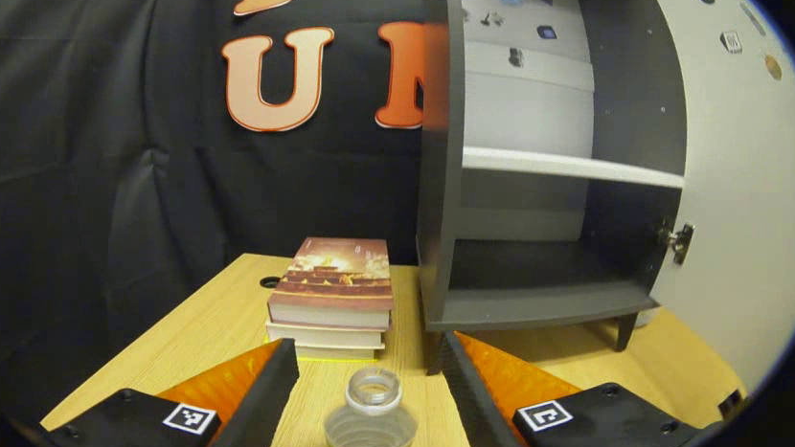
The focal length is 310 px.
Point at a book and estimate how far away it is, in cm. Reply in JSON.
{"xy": [332, 289], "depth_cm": 41.9}
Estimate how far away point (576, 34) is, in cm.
45.0
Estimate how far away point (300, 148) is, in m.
0.770
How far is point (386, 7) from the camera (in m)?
0.631
